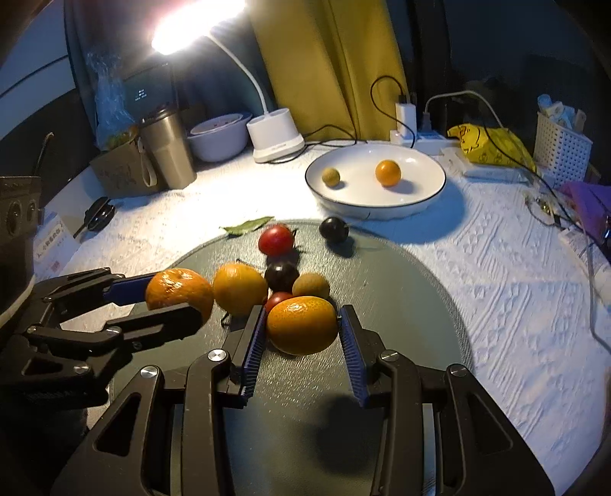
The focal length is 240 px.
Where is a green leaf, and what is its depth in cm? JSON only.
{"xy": [248, 226], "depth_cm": 27.5}
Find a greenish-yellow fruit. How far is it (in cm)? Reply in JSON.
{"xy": [310, 286], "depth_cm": 16.8}
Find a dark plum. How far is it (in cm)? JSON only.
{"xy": [281, 276], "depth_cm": 18.3}
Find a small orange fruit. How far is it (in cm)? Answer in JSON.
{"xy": [388, 173], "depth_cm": 26.0}
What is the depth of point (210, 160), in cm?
45.4
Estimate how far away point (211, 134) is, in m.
0.389
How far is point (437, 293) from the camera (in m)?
0.164
